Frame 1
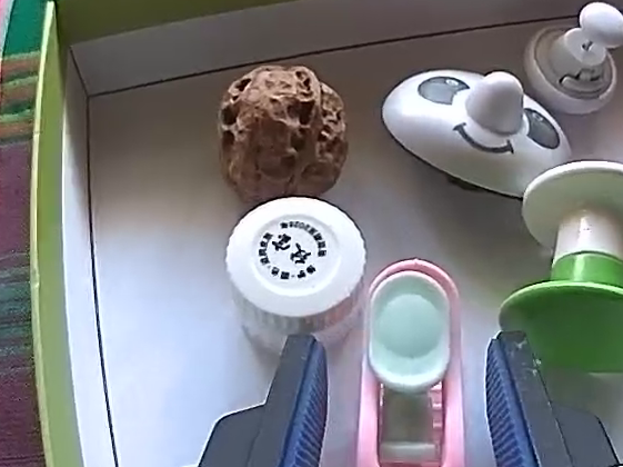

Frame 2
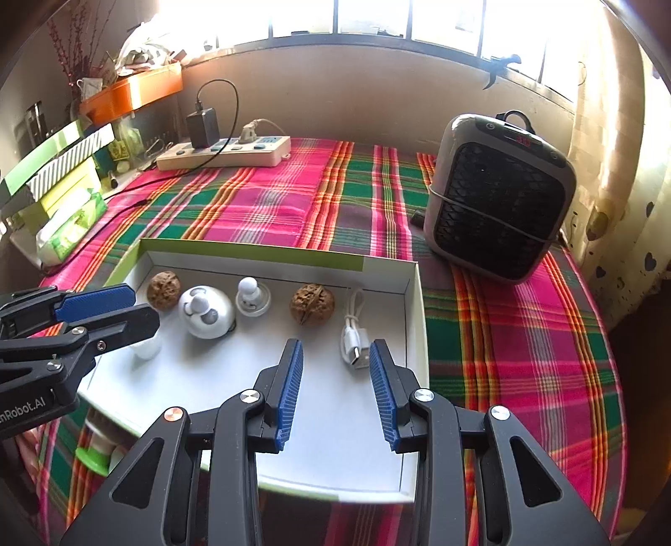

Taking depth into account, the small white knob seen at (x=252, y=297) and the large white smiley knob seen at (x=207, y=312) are 1.3 inches apart.
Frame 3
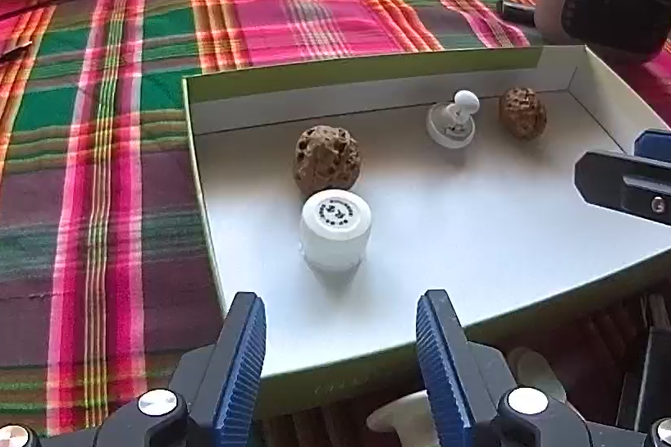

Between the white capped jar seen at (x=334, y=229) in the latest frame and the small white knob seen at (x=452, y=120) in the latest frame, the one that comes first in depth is the white capped jar.
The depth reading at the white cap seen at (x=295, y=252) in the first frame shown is 5.0 inches.
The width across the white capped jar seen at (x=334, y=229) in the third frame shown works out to 1.0 inches.
